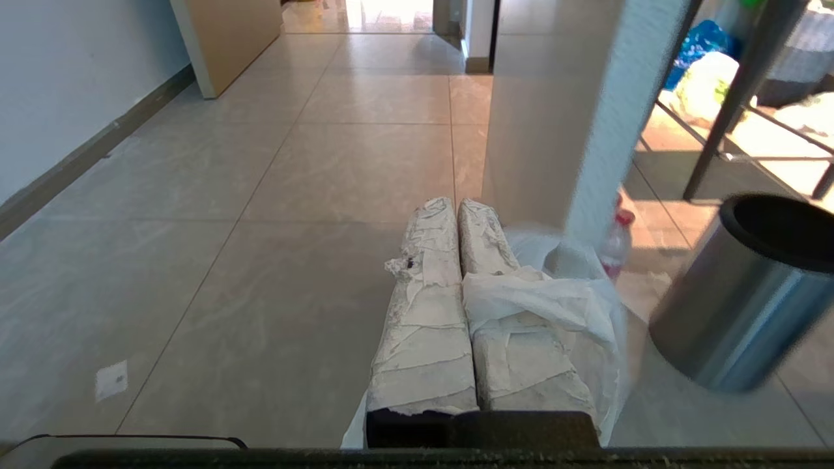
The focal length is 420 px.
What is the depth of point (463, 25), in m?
2.25
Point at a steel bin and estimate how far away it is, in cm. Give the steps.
Position in the image: (735, 312)
Edges: (696, 382), (808, 203)
Size in the image = sqrt((808 - 696)**2 + (382 - 203)**2) = 211 px
Real size ~ 37.3 cm
Distance = focal length * real size / size in the image = 420 * 37.3 / 211 = 74.2 cm
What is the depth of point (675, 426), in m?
0.74
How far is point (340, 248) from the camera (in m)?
1.11
